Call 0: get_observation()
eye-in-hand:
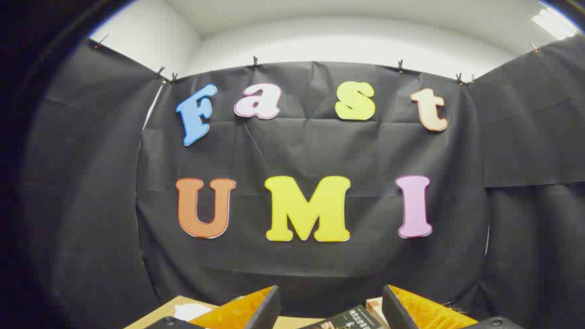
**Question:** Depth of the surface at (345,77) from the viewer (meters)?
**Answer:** 1.050 meters.

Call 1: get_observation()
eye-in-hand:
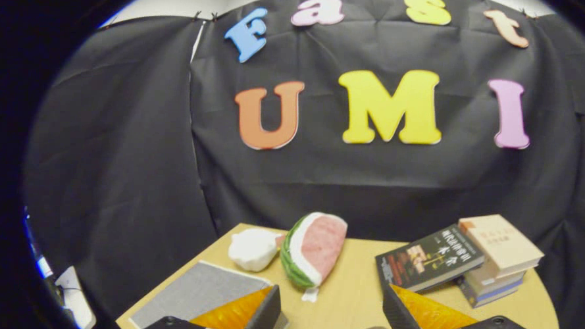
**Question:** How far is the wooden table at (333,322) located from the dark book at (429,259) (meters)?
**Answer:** 0.291 meters.

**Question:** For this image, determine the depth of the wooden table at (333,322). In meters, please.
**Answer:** 0.326 meters.

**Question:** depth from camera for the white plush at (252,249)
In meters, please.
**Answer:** 0.546 meters.

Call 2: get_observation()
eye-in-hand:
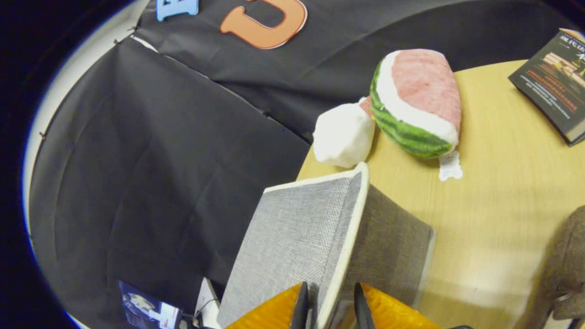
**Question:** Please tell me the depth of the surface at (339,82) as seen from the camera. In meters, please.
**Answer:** 0.698 meters.

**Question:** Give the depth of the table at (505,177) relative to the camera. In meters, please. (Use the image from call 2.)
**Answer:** 0.175 meters.

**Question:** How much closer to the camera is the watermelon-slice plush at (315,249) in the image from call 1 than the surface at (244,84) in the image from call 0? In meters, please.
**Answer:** 0.625 meters.

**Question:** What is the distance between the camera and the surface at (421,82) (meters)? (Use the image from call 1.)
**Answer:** 0.609 meters.

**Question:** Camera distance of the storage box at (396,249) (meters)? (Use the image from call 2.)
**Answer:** 0.161 meters.

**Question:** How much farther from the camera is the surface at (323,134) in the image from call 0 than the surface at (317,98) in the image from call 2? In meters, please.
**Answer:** 0.133 meters.

